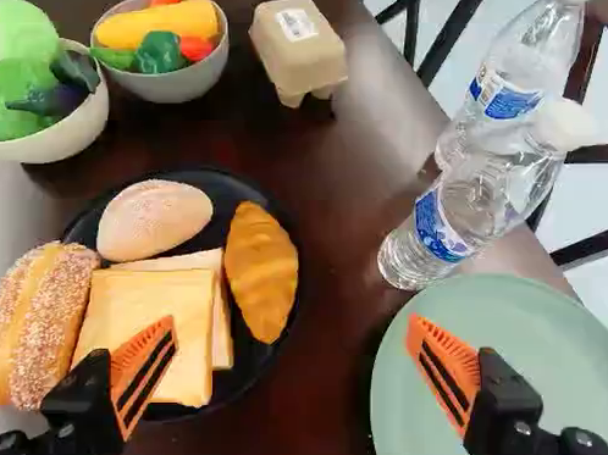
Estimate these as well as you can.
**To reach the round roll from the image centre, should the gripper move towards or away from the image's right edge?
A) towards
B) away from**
B

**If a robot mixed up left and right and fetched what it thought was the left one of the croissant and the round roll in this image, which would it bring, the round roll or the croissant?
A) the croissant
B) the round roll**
A

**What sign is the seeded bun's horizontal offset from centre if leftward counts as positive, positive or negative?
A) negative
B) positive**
B

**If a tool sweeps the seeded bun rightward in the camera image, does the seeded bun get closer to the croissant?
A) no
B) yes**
B

